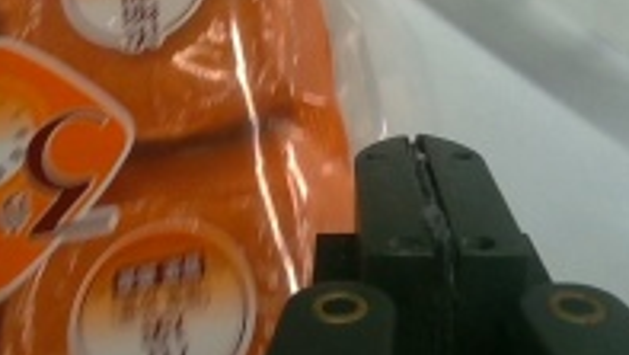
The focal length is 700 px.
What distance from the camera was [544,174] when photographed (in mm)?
161

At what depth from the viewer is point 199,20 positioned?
6.24 inches

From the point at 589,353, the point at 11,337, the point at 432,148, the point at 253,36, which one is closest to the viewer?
the point at 589,353

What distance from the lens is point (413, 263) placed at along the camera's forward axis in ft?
0.258

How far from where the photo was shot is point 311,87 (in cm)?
15.2

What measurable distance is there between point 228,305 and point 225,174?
0.027 metres

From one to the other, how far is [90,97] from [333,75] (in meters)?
0.053

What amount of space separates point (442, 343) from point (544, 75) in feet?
0.374

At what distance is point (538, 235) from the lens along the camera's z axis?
0.155 metres

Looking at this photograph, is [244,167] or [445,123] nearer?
[244,167]

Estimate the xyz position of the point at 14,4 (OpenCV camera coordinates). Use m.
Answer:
(-0.070, -0.041, 0.166)

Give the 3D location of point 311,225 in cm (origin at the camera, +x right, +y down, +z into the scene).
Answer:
(0.0, 0.9, 13.8)

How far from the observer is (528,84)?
0.173m

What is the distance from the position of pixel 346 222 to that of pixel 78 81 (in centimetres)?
6.8

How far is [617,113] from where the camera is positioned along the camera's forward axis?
6.53 inches

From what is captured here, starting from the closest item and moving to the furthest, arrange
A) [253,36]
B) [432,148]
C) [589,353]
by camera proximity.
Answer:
1. [589,353]
2. [432,148]
3. [253,36]

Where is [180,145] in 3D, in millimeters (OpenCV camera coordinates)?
(-28, -7, 147)

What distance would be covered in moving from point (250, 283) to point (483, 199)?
5.7cm

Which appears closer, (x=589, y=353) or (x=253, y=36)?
(x=589, y=353)

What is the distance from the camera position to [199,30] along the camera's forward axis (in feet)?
0.517

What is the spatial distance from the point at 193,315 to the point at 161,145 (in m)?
0.037

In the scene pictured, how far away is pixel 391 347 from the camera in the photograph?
66 mm
